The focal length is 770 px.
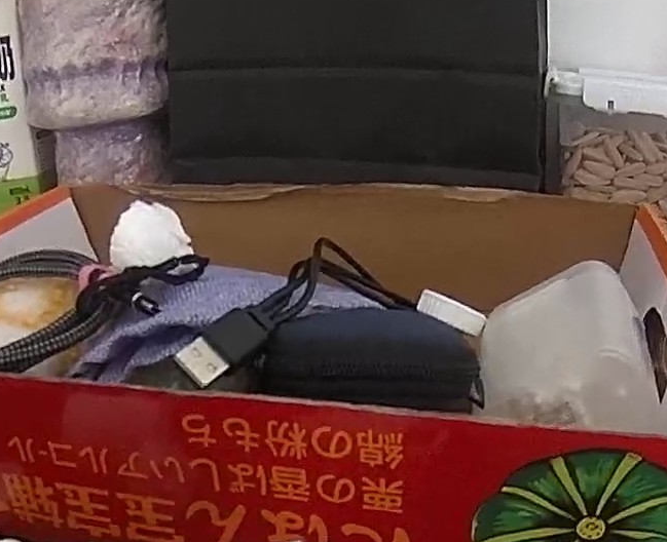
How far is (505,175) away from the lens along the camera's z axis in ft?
1.55

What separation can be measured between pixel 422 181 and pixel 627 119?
0.14 metres

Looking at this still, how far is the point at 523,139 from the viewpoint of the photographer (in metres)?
0.46

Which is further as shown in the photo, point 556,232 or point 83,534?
point 556,232

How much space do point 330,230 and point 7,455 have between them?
0.758 ft

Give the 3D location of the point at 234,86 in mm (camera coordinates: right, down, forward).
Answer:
(-66, -128, 513)

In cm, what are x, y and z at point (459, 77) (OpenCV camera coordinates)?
(7.8, -12.2, 46.2)

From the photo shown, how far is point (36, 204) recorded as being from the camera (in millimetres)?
411

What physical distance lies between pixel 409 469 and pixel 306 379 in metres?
0.05

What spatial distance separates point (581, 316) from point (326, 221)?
0.581 feet

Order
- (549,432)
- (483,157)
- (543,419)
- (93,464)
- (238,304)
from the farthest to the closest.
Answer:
(483,157)
(238,304)
(543,419)
(93,464)
(549,432)

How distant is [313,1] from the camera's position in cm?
48.1

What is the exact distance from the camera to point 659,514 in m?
0.17

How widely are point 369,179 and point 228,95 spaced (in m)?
0.11

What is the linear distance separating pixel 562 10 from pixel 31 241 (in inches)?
15.83

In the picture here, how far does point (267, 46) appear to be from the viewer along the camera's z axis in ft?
1.64

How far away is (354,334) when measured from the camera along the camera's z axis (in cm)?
23.0

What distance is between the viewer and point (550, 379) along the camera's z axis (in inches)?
9.79

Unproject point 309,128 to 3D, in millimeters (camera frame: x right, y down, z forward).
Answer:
(-15, -96, 508)

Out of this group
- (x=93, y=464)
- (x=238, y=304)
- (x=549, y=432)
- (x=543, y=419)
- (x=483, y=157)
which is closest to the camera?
(x=549, y=432)

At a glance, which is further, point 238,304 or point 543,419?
point 238,304

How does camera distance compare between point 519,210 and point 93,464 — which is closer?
point 93,464

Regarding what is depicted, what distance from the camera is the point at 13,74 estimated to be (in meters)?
0.59
